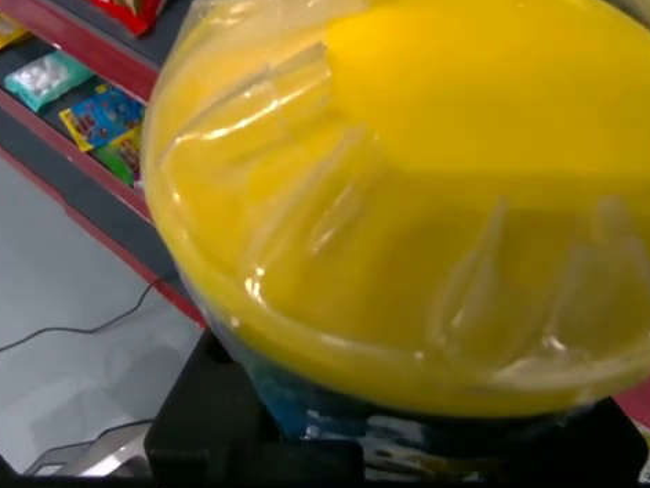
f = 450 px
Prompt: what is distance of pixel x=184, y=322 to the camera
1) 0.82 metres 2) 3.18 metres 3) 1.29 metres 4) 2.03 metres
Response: 3)

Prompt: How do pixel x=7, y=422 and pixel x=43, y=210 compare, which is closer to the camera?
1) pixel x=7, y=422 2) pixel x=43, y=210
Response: 1)

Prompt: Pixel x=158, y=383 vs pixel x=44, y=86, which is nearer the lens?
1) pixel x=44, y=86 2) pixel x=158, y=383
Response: 1)

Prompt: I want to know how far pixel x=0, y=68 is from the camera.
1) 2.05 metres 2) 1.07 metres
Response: 2)

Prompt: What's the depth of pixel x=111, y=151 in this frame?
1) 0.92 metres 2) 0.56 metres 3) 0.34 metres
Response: 1)

